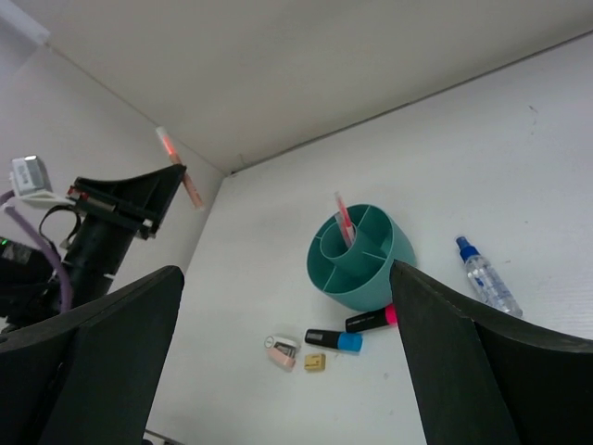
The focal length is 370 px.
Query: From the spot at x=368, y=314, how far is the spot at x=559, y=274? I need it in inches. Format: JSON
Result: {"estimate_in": 9.7}
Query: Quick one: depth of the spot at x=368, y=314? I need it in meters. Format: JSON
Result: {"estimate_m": 0.544}
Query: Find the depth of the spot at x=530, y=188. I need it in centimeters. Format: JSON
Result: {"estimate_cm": 50.0}
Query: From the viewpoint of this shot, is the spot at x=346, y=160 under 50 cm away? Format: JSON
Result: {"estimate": false}
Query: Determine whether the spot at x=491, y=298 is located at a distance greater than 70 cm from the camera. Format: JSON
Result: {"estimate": false}
